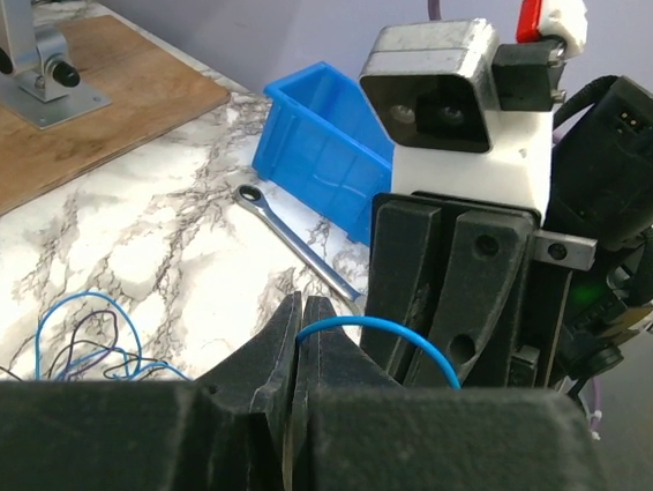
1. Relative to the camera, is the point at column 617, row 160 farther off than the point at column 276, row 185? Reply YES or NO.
NO
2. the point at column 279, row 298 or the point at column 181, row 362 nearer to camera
point at column 181, row 362
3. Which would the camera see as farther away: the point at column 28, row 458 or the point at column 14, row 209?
point at column 14, row 209
